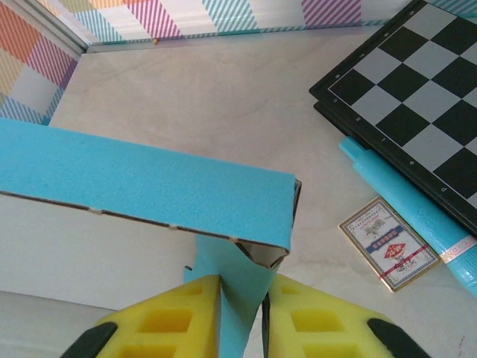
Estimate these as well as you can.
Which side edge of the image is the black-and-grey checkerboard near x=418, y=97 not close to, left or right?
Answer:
left
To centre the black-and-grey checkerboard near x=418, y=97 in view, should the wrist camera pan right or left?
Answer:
right
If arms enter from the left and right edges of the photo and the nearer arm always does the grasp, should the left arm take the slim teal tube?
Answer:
no
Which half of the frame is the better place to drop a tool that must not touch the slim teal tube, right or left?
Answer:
left
